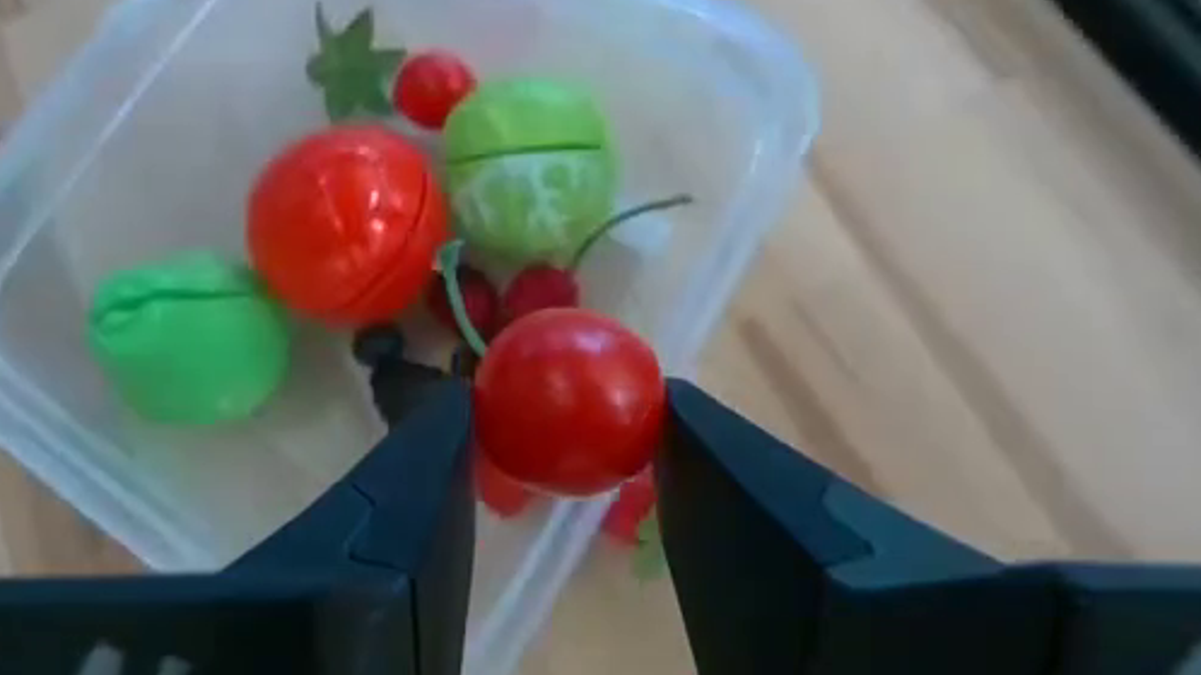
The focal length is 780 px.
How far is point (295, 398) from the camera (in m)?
0.238
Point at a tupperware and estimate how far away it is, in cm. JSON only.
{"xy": [27, 367], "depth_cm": 25.1}
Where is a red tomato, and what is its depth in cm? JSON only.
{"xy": [346, 222], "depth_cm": 20.9}
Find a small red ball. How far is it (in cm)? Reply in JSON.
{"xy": [565, 398], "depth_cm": 9.1}
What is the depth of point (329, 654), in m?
0.040
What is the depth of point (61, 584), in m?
0.036
